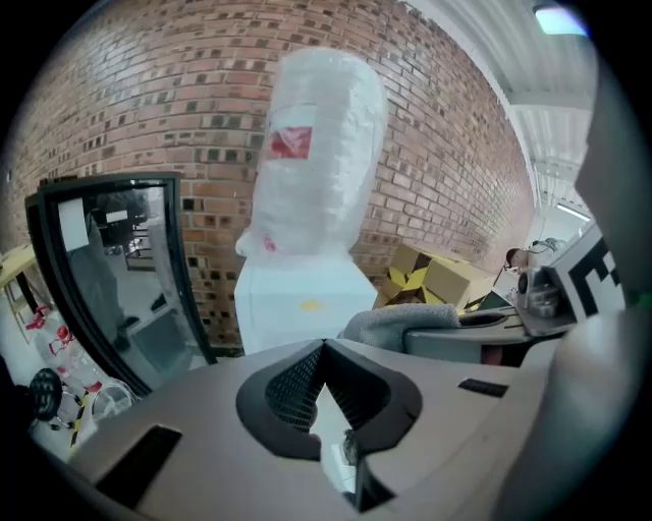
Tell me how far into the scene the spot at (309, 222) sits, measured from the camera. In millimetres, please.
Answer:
It's roughly 241 millimetres from the lens.
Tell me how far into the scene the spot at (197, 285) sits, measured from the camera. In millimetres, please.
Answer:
It's roughly 480 millimetres from the lens.
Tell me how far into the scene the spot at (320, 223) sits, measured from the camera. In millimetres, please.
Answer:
It's roughly 246 millimetres from the lens.
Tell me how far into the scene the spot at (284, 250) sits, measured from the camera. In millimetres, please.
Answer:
It's roughly 260 millimetres from the lens.
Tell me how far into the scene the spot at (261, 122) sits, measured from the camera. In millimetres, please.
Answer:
It's roughly 364 millimetres from the lens.
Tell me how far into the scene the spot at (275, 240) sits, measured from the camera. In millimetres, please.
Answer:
It's roughly 253 millimetres from the lens.
